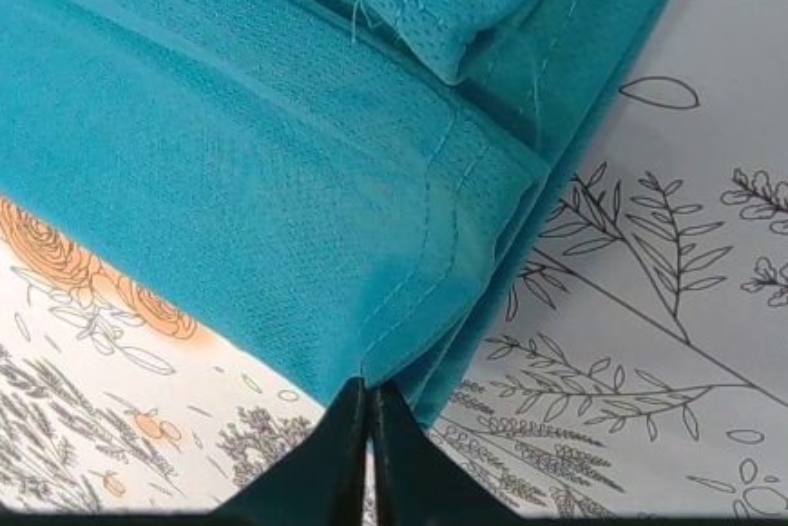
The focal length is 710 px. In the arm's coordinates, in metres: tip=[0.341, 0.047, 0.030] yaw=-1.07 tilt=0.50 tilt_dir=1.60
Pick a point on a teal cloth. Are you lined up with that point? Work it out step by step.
Teal cloth: at (305, 87)
Going straight down, the gripper lands at: (405, 339)
Gap right in the picture ≈ -0.013 m
Gap up in the picture ≈ 0.061 m
Picture right, in the arm's axes = (cos(yaw), sin(yaw)) = (cos(-1.07), sin(-1.07)) = (0.480, -0.877)
Picture up, in the arm's axes = (-sin(yaw), cos(yaw)) = (0.877, 0.480)
Move = gap right * picture right + gap up * picture up = -0.013 * (0.480, -0.877) + 0.061 * (0.877, 0.480) = (0.047, 0.041) m
Goal = tip + move = (0.341, 0.047) + (0.047, 0.041) = (0.388, 0.088) m
Length of the move = sqrt(0.047^2 + 0.041^2) = 0.062 m
Lined up (within 0.02 m)? 0.062 >= 0.02, so no
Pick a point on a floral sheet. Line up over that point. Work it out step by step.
Floral sheet: at (723, 338)
Going straight down, the gripper lands at: (405, 339)
Gap right in the picture ≈ 0.062 m
Gap up in the picture ≈ 0.023 m
Picture right, in the arm's axes = (cos(yaw), sin(yaw)) = (cos(-1.07), sin(-1.07)) = (0.480, -0.877)
Picture up, in the arm's axes = (-sin(yaw), cos(yaw)) = (0.877, 0.480)
Move = gap right * picture right + gap up * picture up = 0.062 * (0.480, -0.877) + 0.023 * (0.877, 0.480) = (0.050, -0.043) m
Goal = tip + move = (0.341, 0.047) + (0.050, -0.043) = (0.391, 0.004) m
Length of the move = sqrt(0.050^2 + (-0.043)^2) = 0.066 m
Lined up before moving (within 0.02 m)? 0.066 >= 0.02, so no
